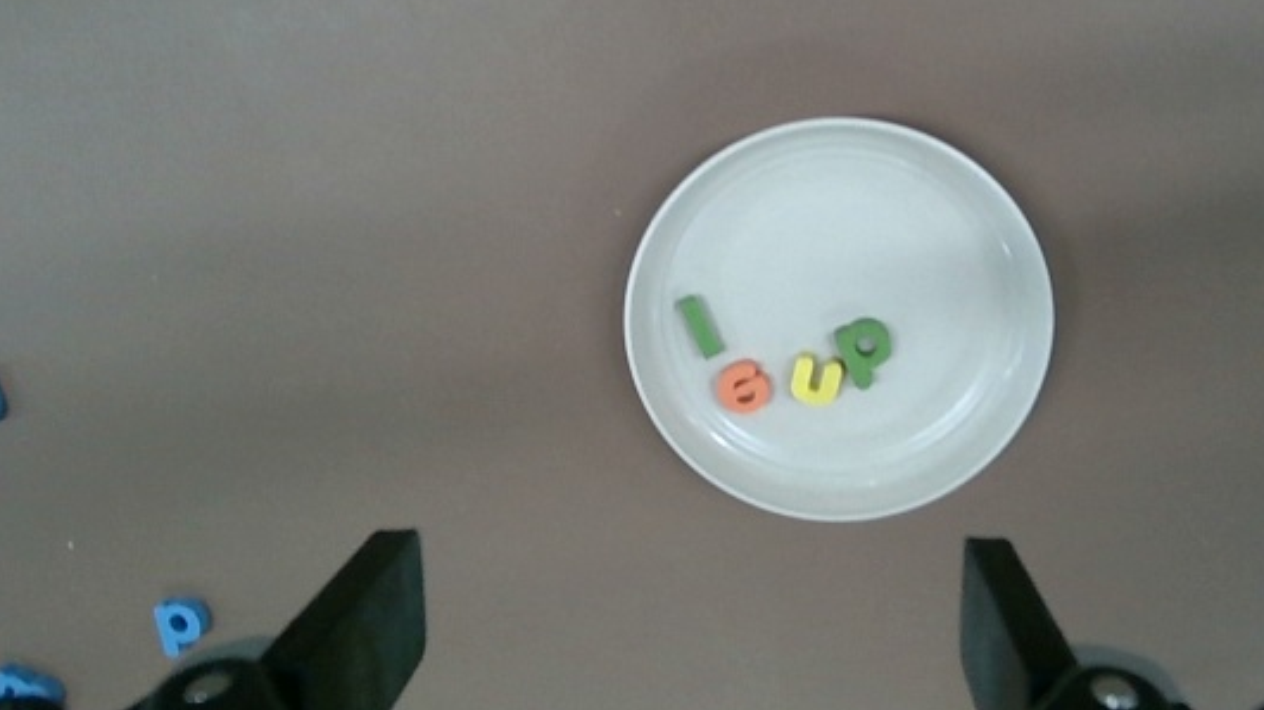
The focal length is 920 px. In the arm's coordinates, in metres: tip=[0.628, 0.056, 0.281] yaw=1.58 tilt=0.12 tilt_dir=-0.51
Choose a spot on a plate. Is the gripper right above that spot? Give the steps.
Plate: pixel (820, 224)
Going straight down, the gripper lands at: (768, 218)
Error right in the image ≈ 0.025 m
Error up in the image ≈ -0.002 m
Image right, in the arm's axes = (cos(yaw), sin(yaw)) = (cos(1.58), sin(1.58)) = (-0.009, 1.000)
Image up, in the arm's axes = (-sin(yaw), cos(yaw)) = (-1.000, -0.009)
Move = error right * image right + error up * image up = 0.025 * (-0.009, 1.000) + (-0.002) * (-1.000, -0.009) = (0.002, 0.025) m
Target = tip + move = (0.628, 0.056) + (0.002, 0.025) = (0.630, 0.081) m
Length of the move = sqrt(0.002^2 + 0.025^2) = 0.025 m
Lined up (within 0.02 m)? 0.025 >= 0.02, so no
